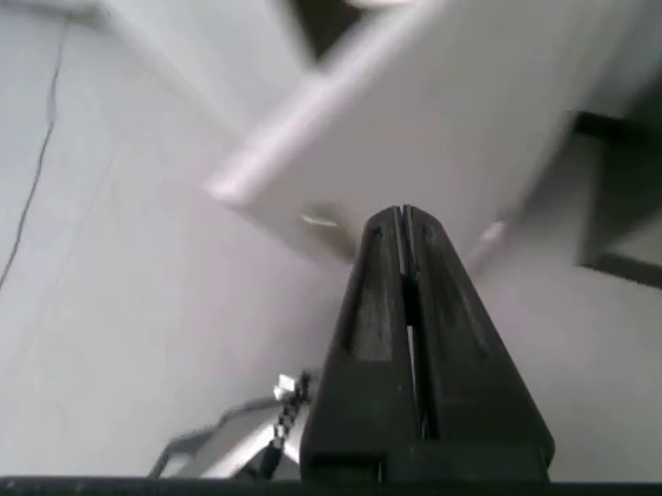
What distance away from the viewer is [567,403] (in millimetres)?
865

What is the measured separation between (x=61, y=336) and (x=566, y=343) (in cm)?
119.3

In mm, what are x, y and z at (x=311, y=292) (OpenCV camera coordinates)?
(-43, 99, 1014)

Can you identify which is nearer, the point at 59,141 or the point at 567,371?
the point at 567,371

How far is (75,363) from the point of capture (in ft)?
3.844

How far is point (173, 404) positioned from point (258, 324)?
0.916 feet

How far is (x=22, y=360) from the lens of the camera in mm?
1220

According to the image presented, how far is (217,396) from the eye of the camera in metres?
1.052

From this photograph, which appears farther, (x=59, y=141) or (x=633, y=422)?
(x=59, y=141)

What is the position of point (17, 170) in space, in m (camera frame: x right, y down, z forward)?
(-0.861, -0.215, 1.314)

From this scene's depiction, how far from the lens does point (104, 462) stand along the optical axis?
1.109 metres

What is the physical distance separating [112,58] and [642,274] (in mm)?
1389

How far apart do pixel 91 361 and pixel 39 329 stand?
0.185 meters

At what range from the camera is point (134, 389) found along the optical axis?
1112 millimetres

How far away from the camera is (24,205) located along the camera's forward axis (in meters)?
1.289

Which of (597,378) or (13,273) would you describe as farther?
(13,273)

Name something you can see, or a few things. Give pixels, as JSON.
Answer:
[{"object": "open door", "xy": [483, 112]}]

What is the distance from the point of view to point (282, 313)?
1029mm
